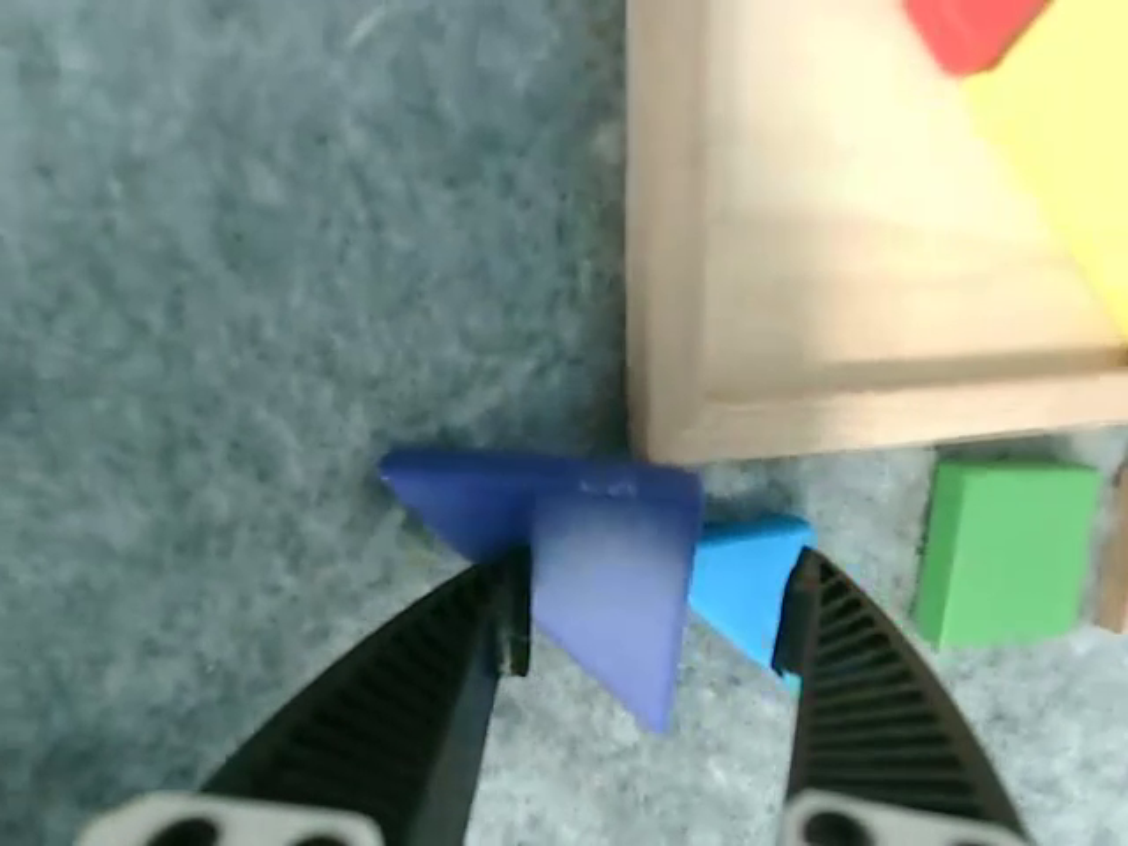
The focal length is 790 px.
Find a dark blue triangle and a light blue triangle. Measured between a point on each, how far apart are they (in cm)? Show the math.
Dark blue triangle: at (584, 529), depth: about 11.8 cm
Light blue triangle: at (739, 573), depth: about 13.5 cm
Difference across the image: about 2.8 cm
Depth difference = 13.5 - 11.8 = 1.7 cm
Total distance = sqrt(difference across the image^2 + depth difference^2) = sqrt(2.8^2 + 1.7^2) = 3.3 cm
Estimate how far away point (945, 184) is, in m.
0.14
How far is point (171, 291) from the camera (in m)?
0.11
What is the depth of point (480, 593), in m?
0.11
